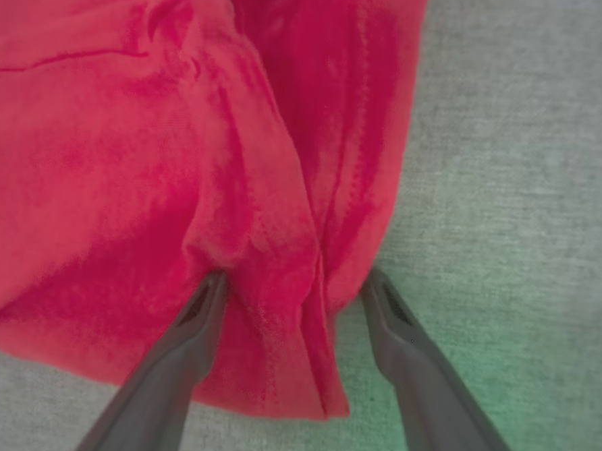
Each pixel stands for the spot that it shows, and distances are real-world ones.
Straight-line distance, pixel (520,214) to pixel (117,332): 0.120 metres.
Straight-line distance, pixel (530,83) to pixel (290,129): 0.064 metres.
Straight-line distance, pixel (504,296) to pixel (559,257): 0.017 metres.
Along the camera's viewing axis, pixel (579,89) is 0.087 metres out.
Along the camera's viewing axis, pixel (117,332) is 0.101 metres out.
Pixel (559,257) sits 0.088 metres from the camera.
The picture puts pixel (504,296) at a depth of 0.090 metres.
